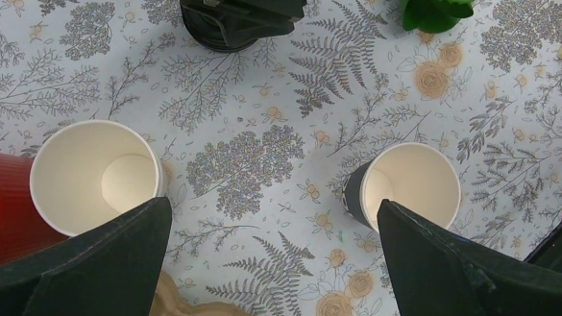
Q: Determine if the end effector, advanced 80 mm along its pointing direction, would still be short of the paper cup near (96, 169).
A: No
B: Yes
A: B: Yes
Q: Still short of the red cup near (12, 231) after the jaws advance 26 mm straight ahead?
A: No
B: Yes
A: B: Yes
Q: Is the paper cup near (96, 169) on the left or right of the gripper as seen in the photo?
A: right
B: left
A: B: left
